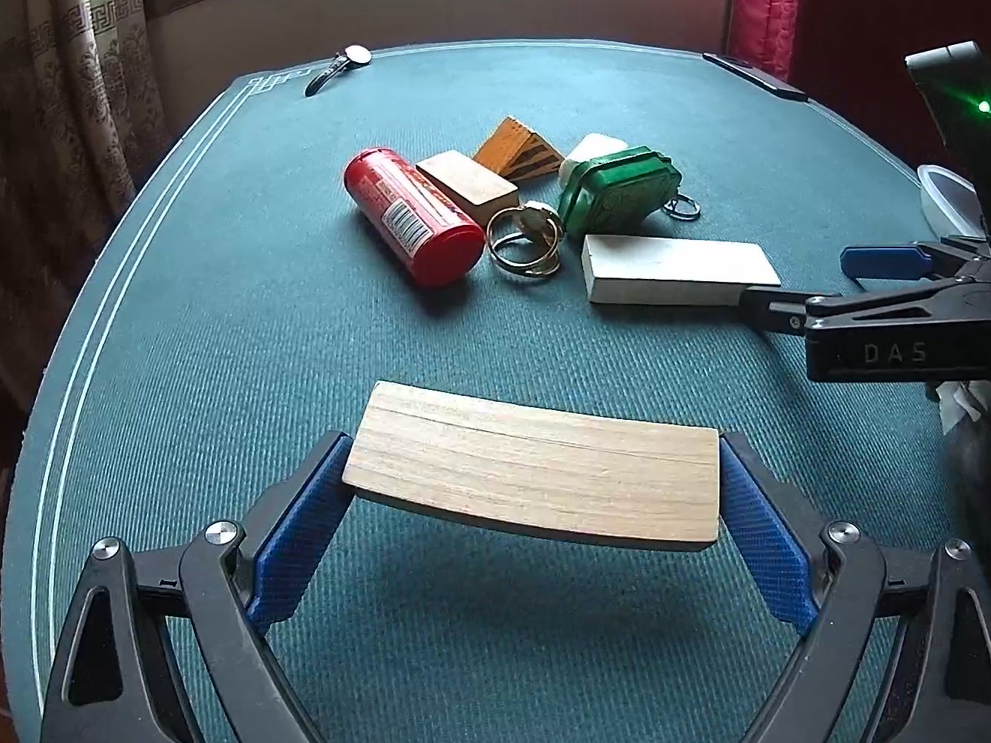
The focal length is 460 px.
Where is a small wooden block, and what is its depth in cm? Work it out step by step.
Pixel: (515, 150)
Edge pixels: (490, 136), (547, 174)
Size in the image = sqrt((547 - 490)^2 + (174 - 136)^2) = 69 px
Actual size ≈ 4.0 cm
Depth = focal length * actual size / size in the image = 460 * 4.0 / 69 = 26.7 cm
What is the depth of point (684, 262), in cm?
19.1
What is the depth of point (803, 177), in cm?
30.8
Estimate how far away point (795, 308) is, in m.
0.165
